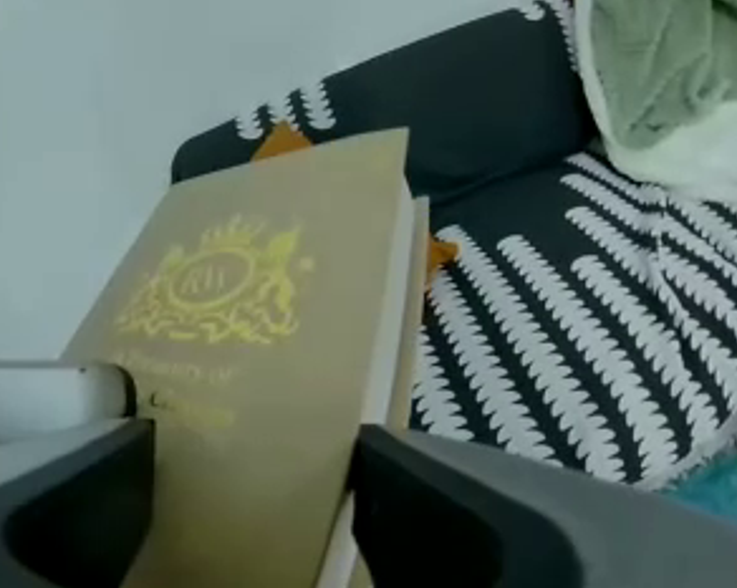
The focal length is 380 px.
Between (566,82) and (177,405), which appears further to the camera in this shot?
(566,82)

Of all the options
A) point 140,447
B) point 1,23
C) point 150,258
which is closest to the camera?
point 140,447

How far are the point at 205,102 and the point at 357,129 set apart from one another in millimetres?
297

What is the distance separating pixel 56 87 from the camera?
0.51m

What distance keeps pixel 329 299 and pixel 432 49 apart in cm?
71.2

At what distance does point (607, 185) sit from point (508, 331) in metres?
0.38

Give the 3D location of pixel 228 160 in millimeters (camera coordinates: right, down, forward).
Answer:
(-252, -247, 648)

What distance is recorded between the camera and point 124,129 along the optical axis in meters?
0.61

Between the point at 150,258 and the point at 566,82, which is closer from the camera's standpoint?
the point at 150,258

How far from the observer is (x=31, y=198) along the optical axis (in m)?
0.64

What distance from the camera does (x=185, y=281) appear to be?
0.12 m

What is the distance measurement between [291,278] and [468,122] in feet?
2.31

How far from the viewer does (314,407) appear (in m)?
0.10

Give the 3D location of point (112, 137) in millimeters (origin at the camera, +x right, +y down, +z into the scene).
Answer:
(-503, -311, 612)

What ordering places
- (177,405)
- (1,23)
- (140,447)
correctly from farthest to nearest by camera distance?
(1,23) → (177,405) → (140,447)

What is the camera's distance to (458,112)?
2.275ft

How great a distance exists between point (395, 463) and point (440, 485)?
0.01m

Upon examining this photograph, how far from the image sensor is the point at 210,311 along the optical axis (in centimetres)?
11.7

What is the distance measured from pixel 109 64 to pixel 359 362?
756mm

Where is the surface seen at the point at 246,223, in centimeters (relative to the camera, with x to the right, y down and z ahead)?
(-4.3, -2.5, 13.0)

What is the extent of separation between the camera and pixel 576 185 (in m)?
0.69

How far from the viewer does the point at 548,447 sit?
16.35 inches
